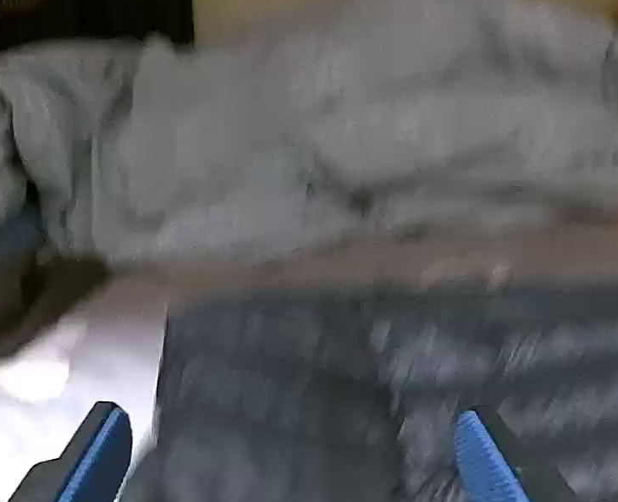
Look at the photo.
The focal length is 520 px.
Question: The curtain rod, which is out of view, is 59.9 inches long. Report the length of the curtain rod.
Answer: The curtain rod is 59.9 inches long.

Question: Check whether the spot near (377, 130) lies at a greater depth than point (502, 440). Reply YES or NO.
Answer: YES.

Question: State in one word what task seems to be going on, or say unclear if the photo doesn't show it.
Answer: Unclear

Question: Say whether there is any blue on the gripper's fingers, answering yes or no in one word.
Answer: Yes

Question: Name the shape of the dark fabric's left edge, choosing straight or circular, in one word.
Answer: Straight

Question: How far into the scene is point (565, 16), counting from the camera?
Answer: 0.696 meters.

